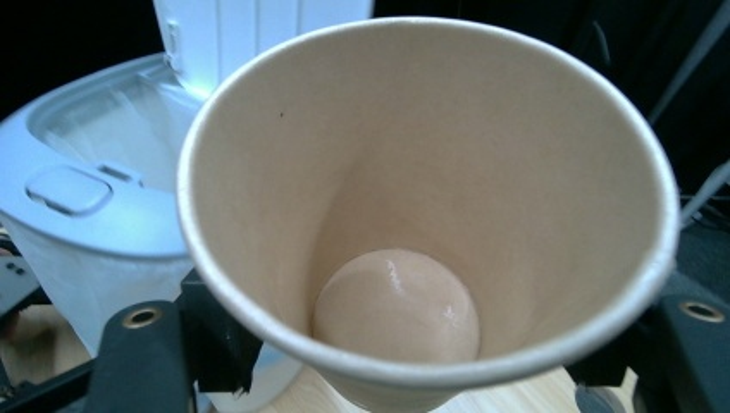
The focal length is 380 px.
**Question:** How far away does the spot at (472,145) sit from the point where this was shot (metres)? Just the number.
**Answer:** 0.10

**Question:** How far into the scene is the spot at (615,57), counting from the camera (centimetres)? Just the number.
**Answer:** 158

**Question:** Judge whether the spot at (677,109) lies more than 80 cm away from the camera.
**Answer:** yes

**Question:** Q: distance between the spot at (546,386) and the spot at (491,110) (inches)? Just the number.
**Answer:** 15

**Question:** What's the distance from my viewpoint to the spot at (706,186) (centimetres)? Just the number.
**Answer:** 147

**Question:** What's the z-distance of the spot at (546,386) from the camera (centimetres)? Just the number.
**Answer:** 37

